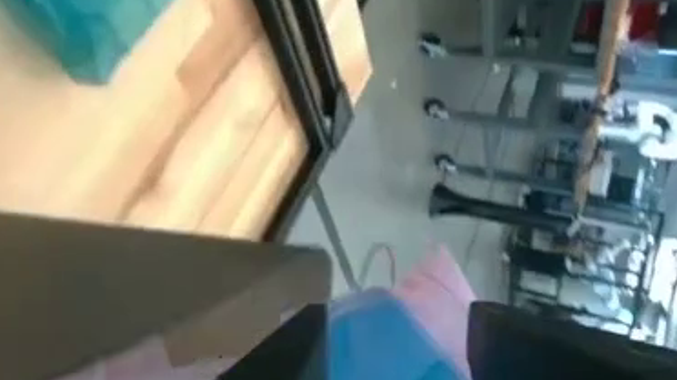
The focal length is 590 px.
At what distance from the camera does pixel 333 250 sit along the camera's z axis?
279.1 centimetres

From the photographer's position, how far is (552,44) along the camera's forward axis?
3.39 metres

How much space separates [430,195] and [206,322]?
389.9cm

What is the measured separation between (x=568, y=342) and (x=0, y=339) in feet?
0.43

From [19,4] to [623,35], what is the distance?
3176mm

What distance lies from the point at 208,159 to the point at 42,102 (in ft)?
0.59

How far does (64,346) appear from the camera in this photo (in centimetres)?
13.8

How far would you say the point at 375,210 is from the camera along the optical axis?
3.17 metres

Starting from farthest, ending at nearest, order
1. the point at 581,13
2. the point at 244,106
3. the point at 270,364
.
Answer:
the point at 581,13, the point at 244,106, the point at 270,364

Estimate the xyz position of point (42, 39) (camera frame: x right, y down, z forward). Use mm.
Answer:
(-186, -94, 373)

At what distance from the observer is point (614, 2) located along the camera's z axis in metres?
2.64

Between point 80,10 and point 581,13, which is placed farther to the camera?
point 581,13

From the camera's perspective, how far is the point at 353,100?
2.652 feet

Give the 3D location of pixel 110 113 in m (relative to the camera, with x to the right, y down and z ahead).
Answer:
(-0.168, -0.056, 0.435)

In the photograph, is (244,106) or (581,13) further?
(581,13)

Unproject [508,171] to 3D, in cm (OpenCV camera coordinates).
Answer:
(113.9, -11.7, 394.3)

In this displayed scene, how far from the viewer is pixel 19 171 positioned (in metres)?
0.38

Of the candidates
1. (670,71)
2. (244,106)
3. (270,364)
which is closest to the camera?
(270,364)

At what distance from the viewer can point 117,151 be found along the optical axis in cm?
44.6

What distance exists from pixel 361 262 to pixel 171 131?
2681 mm

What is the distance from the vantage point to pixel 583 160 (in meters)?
3.41

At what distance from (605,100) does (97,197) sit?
3.25 metres

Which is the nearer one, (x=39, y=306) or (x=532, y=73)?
(x=39, y=306)
